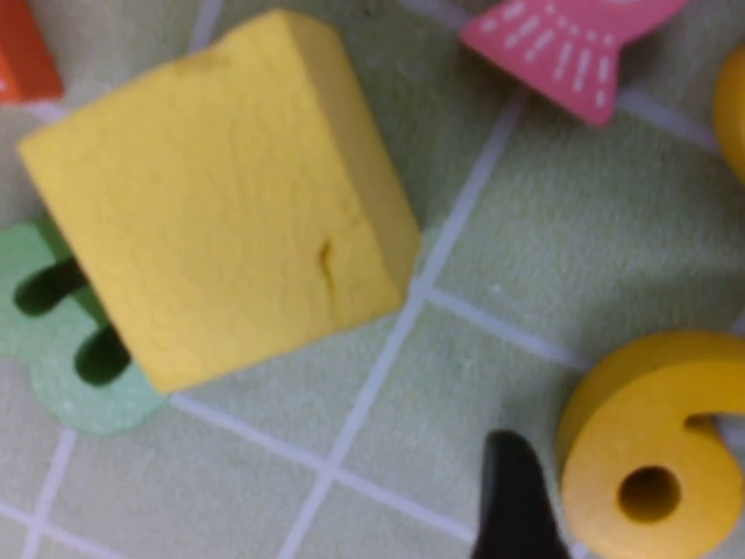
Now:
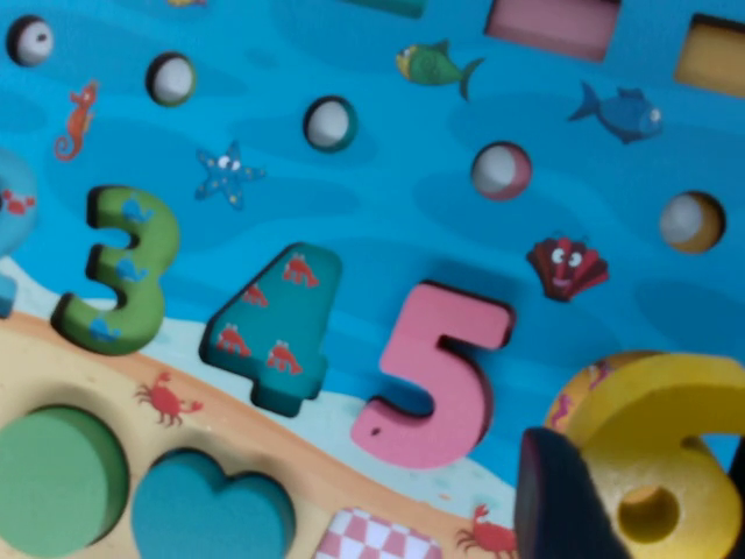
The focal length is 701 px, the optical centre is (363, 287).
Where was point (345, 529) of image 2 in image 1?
out of view
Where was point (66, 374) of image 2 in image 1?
out of view
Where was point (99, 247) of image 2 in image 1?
out of view
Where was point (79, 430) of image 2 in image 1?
out of view
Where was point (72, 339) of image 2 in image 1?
out of view
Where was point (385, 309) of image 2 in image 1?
out of view
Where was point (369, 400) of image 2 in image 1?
out of view
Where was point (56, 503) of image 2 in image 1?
out of view
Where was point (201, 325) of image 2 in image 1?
out of view
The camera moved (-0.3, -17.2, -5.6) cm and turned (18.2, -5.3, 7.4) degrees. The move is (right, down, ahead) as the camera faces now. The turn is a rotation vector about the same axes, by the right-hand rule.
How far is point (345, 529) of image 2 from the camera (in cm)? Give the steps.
Match in image 1: out of view, so can't triangulate
Estimated depth ~ 16.1 cm
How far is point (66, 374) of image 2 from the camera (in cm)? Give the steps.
Match in image 1: out of view, so can't triangulate
Estimated depth ~ 17.2 cm
